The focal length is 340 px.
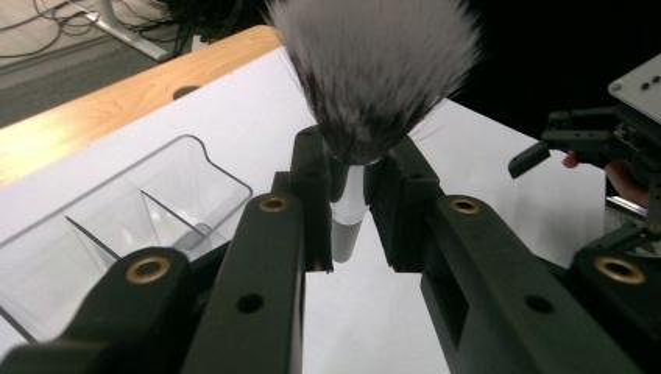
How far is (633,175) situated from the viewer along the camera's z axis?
0.279 metres

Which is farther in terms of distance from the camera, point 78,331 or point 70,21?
point 70,21

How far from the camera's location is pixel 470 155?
0.433m

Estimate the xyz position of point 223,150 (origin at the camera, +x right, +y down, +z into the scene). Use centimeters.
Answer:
(-11.2, -3.8, 36.0)

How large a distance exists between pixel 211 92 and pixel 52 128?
0.565ft

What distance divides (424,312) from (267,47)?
47.9 cm

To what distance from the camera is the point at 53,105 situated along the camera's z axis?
4.133 feet

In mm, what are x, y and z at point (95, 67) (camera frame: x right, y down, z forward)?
(-1017, -518, 1460)

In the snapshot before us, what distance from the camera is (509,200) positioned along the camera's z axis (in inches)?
15.37

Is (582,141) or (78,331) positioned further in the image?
(582,141)

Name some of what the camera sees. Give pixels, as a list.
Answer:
- makeup brush (374, 70)
- clear box (117, 226)

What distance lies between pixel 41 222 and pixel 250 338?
0.177 metres

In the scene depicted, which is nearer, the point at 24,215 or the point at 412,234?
the point at 412,234

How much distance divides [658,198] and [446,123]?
253mm

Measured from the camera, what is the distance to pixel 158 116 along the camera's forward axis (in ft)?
1.235

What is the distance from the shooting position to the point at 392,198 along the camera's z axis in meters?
0.094

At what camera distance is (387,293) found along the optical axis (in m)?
0.284

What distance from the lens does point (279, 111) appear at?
0.421 meters
